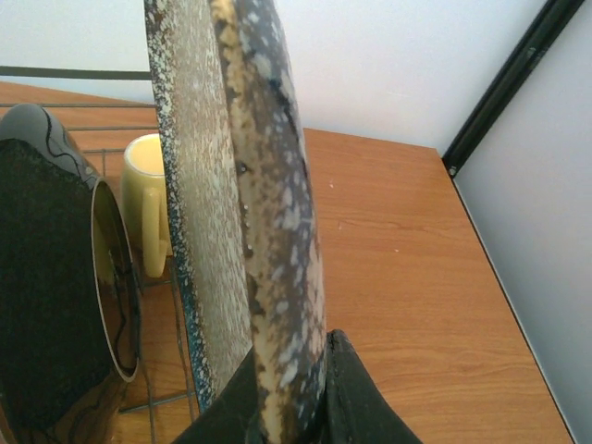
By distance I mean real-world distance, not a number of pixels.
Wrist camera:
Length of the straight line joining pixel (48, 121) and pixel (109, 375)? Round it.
The actual distance between pixel (48, 121) and pixel (109, 375) is close to 6 inches.

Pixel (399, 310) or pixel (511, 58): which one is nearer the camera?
Of pixel (399, 310) and pixel (511, 58), the one in front from the camera's view is pixel (399, 310).

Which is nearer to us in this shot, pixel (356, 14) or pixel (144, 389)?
Out of pixel (356, 14) and pixel (144, 389), closest to the camera is pixel (144, 389).

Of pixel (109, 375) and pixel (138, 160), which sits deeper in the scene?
As for pixel (109, 375) and pixel (138, 160), the farther away is pixel (138, 160).

